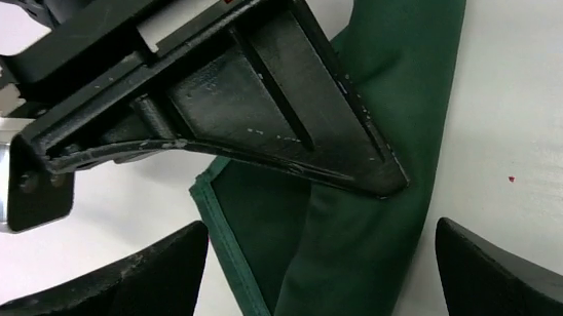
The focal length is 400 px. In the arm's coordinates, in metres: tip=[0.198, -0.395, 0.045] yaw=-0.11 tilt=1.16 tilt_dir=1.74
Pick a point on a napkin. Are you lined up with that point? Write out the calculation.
Napkin: at (347, 279)
Going straight down, the gripper lands at: (325, 229)
Offset right in the picture ≈ 0.007 m
Offset up in the picture ≈ -0.019 m
Picture right, in the arm's axes = (cos(yaw), sin(yaw)) = (cos(-0.11), sin(-0.11)) = (0.994, -0.110)
Picture up, in the arm's axes = (-sin(yaw), cos(yaw)) = (0.110, 0.994)
Move = offset right × picture right + offset up × picture up = 0.007 × (0.994, -0.110) + (-0.019) × (0.110, 0.994) = (0.005, -0.020) m
Goal = tip + move = (0.198, -0.395) + (0.005, -0.020) = (0.203, -0.415) m
Length of the move = √(0.005² + (-0.020)²) = 0.021 m
Lined up (within 0.02 m)? 0.021 ≥ 0.02, so no
